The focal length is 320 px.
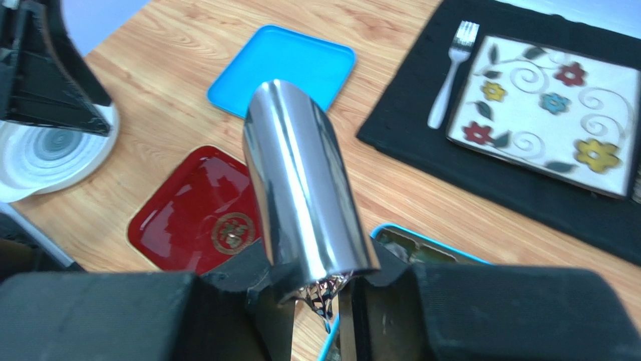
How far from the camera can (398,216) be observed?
0.404 m

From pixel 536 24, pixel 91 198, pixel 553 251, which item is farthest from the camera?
pixel 536 24

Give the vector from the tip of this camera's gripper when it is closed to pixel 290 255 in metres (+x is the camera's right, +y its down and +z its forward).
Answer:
(-0.006, 0.002, -0.070)

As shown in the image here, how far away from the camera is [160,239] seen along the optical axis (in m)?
0.415

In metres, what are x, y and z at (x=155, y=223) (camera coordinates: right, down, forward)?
(-0.213, 0.058, 0.426)

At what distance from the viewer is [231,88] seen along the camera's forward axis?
513mm

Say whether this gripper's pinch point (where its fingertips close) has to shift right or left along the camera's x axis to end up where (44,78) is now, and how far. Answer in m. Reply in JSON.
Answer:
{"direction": "left", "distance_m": 0.235}

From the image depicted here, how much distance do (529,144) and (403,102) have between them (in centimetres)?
17.1

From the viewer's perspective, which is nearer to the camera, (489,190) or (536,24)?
(489,190)

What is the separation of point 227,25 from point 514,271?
0.647 metres

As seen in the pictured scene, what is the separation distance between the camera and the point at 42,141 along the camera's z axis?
48.9 cm

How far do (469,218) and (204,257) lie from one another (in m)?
0.332

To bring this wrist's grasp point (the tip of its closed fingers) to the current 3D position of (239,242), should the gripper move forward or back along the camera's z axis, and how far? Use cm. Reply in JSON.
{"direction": "forward", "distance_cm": 25.6}

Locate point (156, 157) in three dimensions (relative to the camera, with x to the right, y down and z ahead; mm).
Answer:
(-234, -32, 473)

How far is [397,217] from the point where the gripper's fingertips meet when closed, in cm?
27.6

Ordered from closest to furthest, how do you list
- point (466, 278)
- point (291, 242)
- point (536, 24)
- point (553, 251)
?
point (466, 278) → point (291, 242) → point (553, 251) → point (536, 24)

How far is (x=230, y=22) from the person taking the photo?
23.01 inches

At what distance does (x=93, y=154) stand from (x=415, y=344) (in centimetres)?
54.3

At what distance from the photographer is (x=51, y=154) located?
47.8cm

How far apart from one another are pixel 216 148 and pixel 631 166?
52.3 centimetres

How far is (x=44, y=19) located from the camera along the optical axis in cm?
25.4

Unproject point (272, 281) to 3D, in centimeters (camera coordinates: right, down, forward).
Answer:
(-1.0, 2.3, 7.3)

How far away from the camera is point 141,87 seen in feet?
1.754

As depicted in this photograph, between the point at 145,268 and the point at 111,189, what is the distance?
0.443 feet

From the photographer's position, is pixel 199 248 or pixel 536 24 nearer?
pixel 199 248

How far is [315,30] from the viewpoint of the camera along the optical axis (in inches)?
21.95
